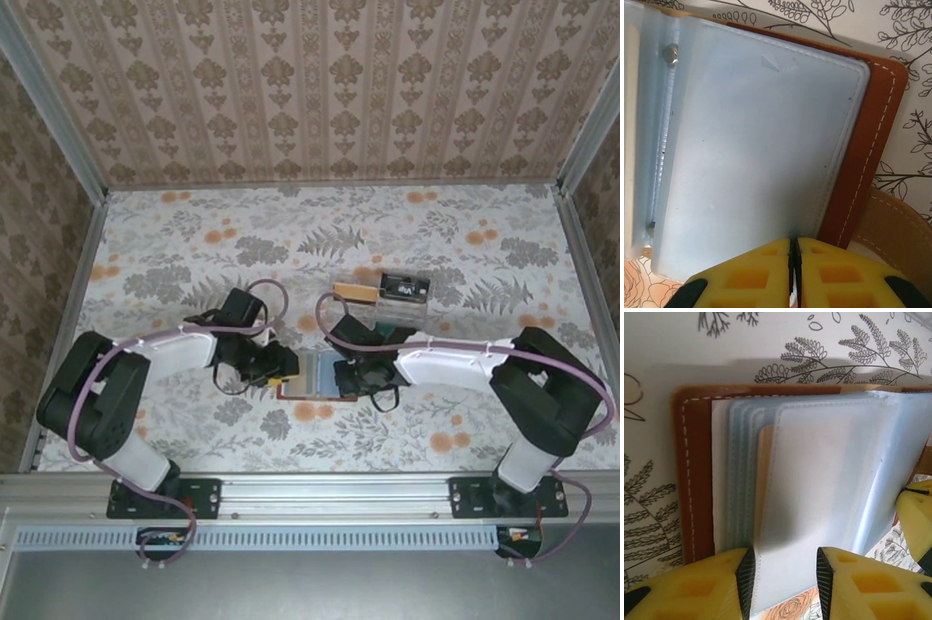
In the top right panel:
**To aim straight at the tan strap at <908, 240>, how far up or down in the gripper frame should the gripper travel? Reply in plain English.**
A correction of 1.1 cm up.

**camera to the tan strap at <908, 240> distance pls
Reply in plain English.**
About 8.2 cm from the camera.

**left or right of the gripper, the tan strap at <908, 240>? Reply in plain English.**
Easy: right.

